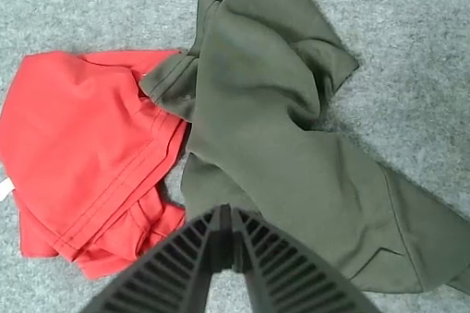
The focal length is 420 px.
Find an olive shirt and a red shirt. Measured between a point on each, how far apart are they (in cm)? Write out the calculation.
Olive shirt: at (284, 135), depth ≈ 25.5 cm
Red shirt: at (81, 154), depth ≈ 31.9 cm
Difference in the image plane ≈ 15.1 cm
Depth difference = 31.9 − 25.5 = 6.4 cm
Distance = √(difference in the image plane² + depth difference²) = √(15.1² + 6.4²) = 16.4 cm
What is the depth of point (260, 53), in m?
0.292
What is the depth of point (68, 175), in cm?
31.5
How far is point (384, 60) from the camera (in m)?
0.311
